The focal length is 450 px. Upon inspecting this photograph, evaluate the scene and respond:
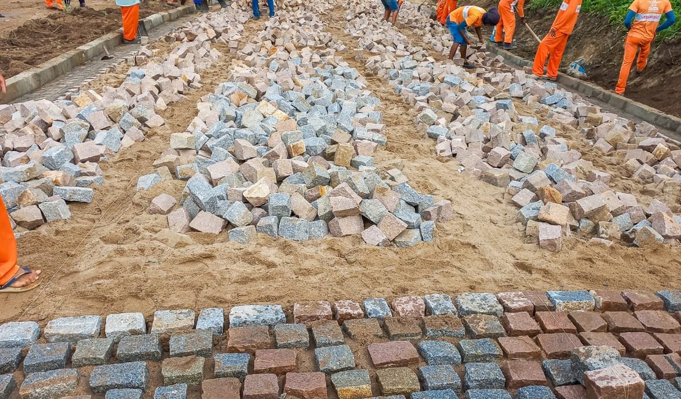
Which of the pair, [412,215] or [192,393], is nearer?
[192,393]

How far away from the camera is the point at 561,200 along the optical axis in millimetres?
4133

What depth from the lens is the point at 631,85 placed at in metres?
8.38

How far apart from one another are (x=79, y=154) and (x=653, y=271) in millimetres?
5181

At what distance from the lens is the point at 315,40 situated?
10.2m

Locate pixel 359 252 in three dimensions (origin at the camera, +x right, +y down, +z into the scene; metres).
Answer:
(0.15, 0.41, 3.50)

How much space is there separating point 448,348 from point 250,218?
73.6 inches

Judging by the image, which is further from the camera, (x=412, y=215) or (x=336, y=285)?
(x=412, y=215)

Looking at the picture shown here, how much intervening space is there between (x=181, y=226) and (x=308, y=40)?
7.40 m

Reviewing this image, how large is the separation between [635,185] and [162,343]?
4.87m

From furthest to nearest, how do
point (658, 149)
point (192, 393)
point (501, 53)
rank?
point (501, 53), point (658, 149), point (192, 393)

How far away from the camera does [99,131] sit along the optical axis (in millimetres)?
5027

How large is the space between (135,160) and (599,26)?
1012 centimetres

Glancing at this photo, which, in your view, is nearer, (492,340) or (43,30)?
(492,340)

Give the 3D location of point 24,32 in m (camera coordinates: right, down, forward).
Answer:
(-6.26, -3.32, 9.02)

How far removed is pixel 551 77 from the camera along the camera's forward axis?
9195 millimetres

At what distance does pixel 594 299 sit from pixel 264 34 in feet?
29.1

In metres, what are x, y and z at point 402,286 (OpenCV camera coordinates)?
(0.43, 0.61, 3.18)

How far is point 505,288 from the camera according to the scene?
10.6 ft

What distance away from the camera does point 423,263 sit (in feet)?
11.3

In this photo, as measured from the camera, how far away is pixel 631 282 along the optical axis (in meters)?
3.40

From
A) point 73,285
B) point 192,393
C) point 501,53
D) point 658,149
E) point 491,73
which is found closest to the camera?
point 192,393

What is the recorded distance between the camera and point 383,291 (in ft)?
10.3
